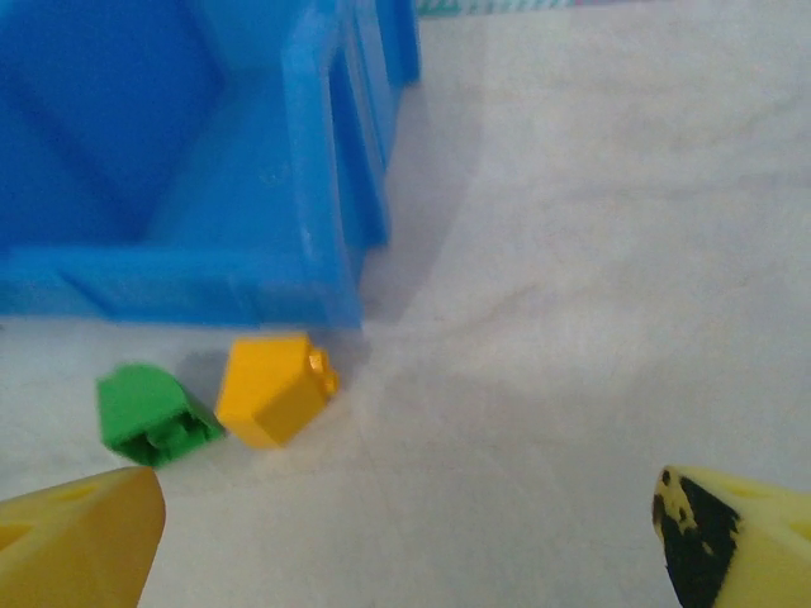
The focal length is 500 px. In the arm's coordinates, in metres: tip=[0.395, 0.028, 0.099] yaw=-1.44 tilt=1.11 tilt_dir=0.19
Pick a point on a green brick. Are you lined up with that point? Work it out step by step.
Green brick: pixel (153, 423)
Going straight down, the gripper lands at: (439, 571)
Error right in the image ≈ -0.096 m
Error up in the image ≈ 0.044 m
Image right, in the arm's axes = (cos(yaw), sin(yaw)) = (cos(-1.44), sin(-1.44)) = (0.130, -0.991)
Image up, in the arm's axes = (-sin(yaw), cos(yaw)) = (0.991, 0.130)
Move = error right * image right + error up * image up = -0.096 * (0.130, -0.991) + 0.044 * (0.991, 0.130) = (0.031, 0.101) m
New position = tip + move = (0.395, 0.028) + (0.031, 0.101) = (0.426, 0.129) m
Length of the move = sqrt(0.031^2 + 0.101^2) = 0.106 m
Lined up (within 0.02 m)? 0.106 >= 0.02, so no
